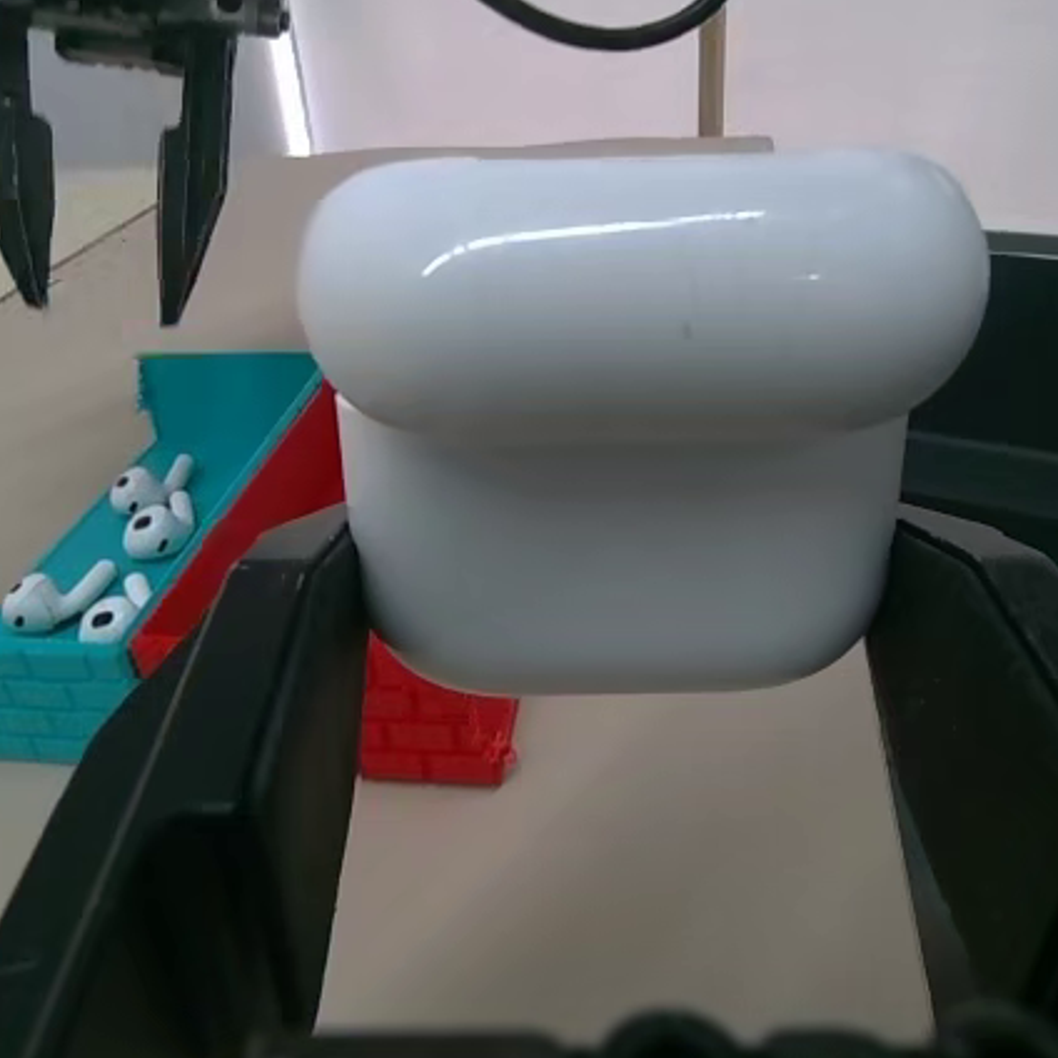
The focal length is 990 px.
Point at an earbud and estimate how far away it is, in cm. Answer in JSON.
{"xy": [135, 490], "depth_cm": 29.3}
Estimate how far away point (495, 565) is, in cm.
8.6
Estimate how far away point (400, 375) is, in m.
0.071
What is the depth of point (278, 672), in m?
0.068
